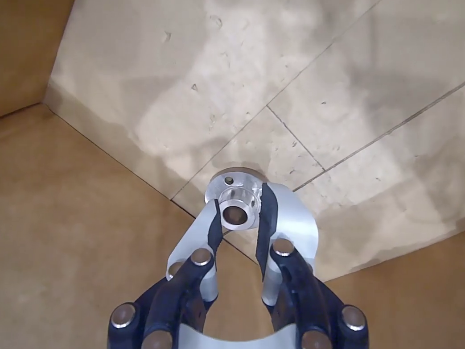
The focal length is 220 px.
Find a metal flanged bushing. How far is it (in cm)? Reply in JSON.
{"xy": [236, 187], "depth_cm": 16.8}
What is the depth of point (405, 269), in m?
0.182
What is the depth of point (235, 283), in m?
0.199
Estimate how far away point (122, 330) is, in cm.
6.4
